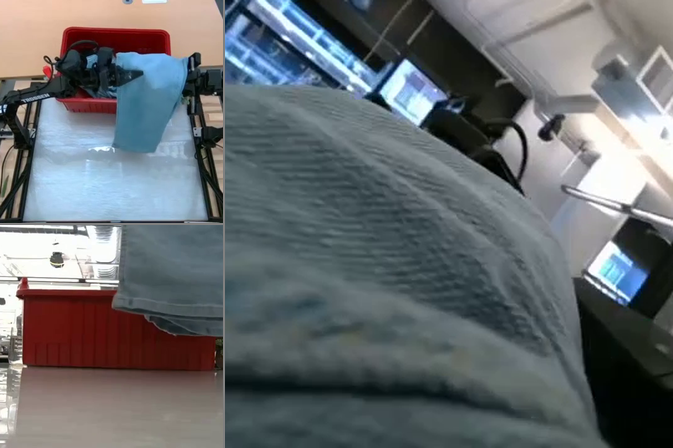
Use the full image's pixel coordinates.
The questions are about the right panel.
<question>Report the depth value at the cloth located at [319, 250]. Use cm.</question>
<answer>approximately 5.6 cm</answer>
<question>From the wrist cam's point of view, where is the cloth located at [319, 250] relative to the gripper's aim, horizontally and vertically (cm)?</question>
<answer>left: 3.5 cm, then up: 3.3 cm</answer>
